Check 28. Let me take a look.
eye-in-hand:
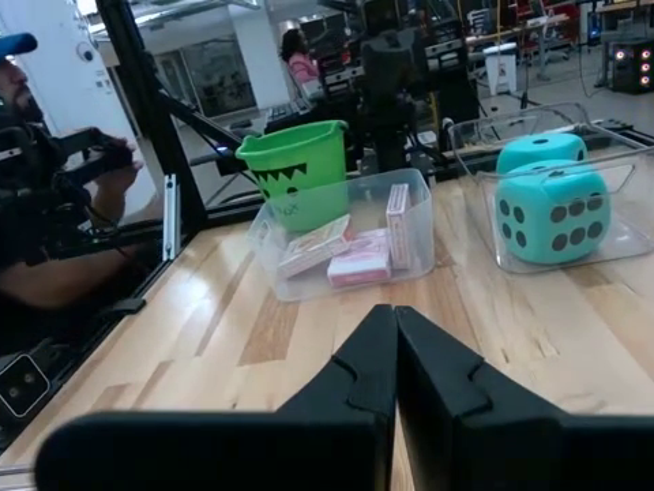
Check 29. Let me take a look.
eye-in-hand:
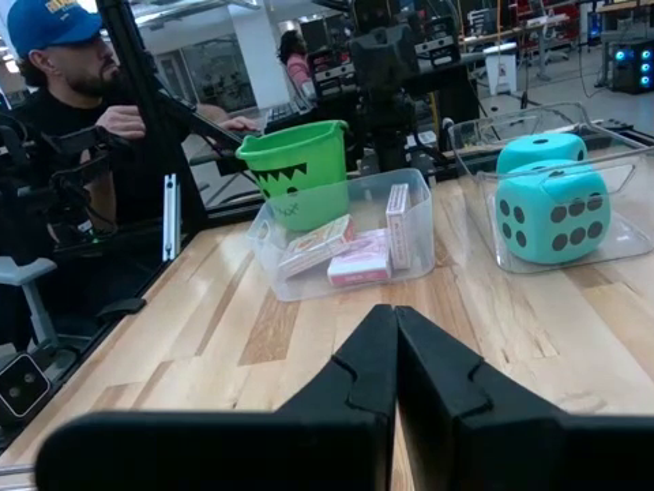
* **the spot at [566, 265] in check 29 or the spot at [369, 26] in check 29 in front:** The spot at [566, 265] in check 29
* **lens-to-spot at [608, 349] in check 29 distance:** 309 mm
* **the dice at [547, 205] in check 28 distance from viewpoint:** 390 mm
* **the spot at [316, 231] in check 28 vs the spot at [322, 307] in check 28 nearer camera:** The spot at [322, 307] in check 28
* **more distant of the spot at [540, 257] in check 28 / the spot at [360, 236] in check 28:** The spot at [360, 236] in check 28
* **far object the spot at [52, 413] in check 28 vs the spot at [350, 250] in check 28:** The spot at [350, 250] in check 28
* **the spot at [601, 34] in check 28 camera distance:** 4217 mm
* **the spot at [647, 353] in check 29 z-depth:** 296 mm
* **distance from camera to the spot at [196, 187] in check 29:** 797 mm
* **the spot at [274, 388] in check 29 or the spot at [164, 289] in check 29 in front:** The spot at [274, 388] in check 29
